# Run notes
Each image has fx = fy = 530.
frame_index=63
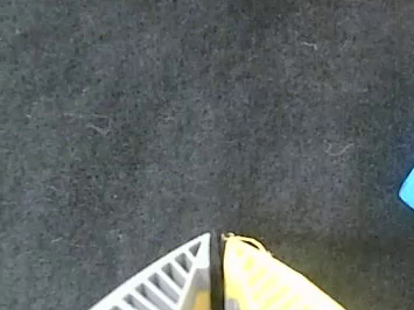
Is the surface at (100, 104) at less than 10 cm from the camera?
No
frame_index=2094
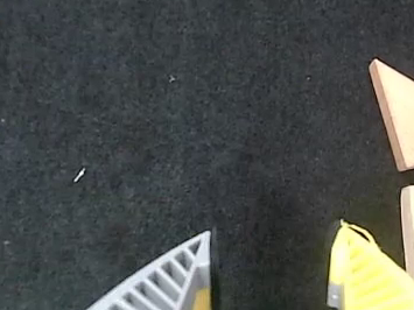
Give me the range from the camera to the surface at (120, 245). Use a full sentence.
From where the picture was taken, the surface at (120, 245) is about 15.3 cm away.
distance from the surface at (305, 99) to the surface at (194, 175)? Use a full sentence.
The vector from the surface at (305, 99) to the surface at (194, 175) has a length of 4.2 cm.
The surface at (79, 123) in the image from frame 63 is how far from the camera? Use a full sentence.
In camera coordinates, the surface at (79, 123) in the image from frame 63 has a depth of 14.6 cm.
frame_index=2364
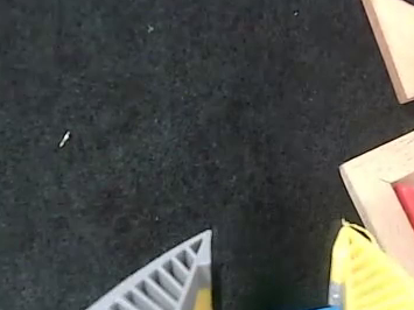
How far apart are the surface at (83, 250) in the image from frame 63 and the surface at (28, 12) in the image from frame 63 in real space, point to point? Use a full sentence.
The Euclidean distance from the surface at (83, 250) in the image from frame 63 to the surface at (28, 12) in the image from frame 63 measures 6.8 cm.
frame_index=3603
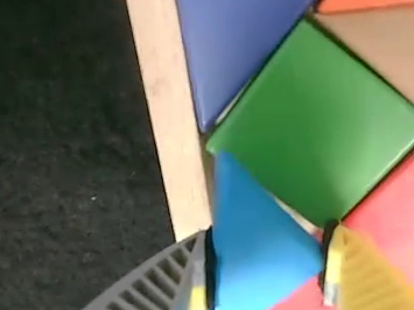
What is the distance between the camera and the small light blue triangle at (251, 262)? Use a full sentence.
From the lens, the small light blue triangle at (251, 262) is about 11.4 cm away.
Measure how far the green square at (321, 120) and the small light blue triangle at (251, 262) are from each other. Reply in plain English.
Straight-line distance, the green square at (321, 120) to the small light blue triangle at (251, 262): 3.4 cm.
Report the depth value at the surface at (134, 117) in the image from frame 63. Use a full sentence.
Looking through the camera, the surface at (134, 117) in the image from frame 63 is about 14.4 cm away.
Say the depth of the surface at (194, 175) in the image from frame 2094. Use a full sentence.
From the lens, the surface at (194, 175) in the image from frame 2094 is about 15.8 cm away.
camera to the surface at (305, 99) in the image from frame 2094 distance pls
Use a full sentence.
From where the picture was taken, the surface at (305, 99) in the image from frame 2094 is about 16.3 cm away.
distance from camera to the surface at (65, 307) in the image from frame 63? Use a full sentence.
From the lens, the surface at (65, 307) in the image from frame 63 is about 14.1 cm away.
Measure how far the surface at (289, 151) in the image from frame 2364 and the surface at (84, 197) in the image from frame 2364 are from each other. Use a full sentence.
The real-world distance between the surface at (289, 151) in the image from frame 2364 and the surface at (84, 197) in the image from frame 2364 is approximately 5.9 cm.
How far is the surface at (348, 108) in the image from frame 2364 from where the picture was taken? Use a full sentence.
Seen from the camera, the surface at (348, 108) in the image from frame 2364 lies at a depth of 15.0 cm.
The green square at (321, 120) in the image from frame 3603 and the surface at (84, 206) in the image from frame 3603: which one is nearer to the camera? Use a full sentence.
Of the green square at (321, 120) in the image from frame 3603 and the surface at (84, 206) in the image from frame 3603, nearest the camera position is the green square at (321, 120) in the image from frame 3603.
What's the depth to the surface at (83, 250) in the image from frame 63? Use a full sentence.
The range from the camera to the surface at (83, 250) in the image from frame 63 is 14.2 cm.
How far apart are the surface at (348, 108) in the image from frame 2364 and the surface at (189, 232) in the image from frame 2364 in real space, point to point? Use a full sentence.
The actual distance between the surface at (348, 108) in the image from frame 2364 and the surface at (189, 232) in the image from frame 2364 is close to 5.7 cm.
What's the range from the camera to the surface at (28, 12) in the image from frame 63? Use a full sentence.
The surface at (28, 12) in the image from frame 63 lies at roughly 15.2 cm from the camera.
